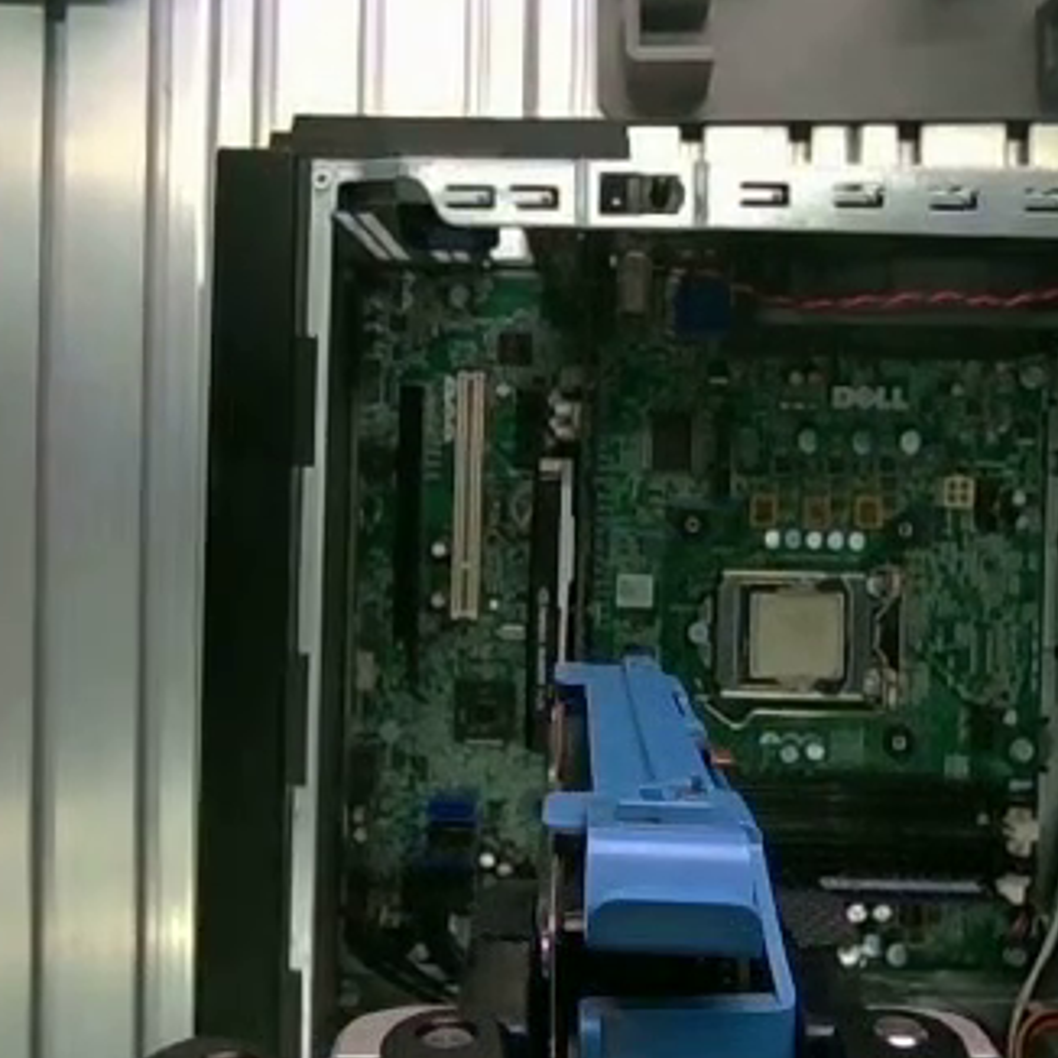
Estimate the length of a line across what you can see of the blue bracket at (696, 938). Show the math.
Real span ≈ 2.0 cm
Endpoints: (587, 948), (778, 931)
Apparent span = √((778 - 587)² + (948 - 931)²) = 192 px
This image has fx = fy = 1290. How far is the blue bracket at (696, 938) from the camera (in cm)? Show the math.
Depth = focal length × real span / apparent span = 1290 × 2.0 / 192 = 13.4 cm
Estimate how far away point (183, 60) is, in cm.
48.4
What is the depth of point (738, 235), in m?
0.308
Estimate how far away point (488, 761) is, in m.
0.459
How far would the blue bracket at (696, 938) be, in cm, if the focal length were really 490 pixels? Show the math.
Depth = focal length × real span / apparent span = 490 × 2.0 / 192 = 5.1 cm
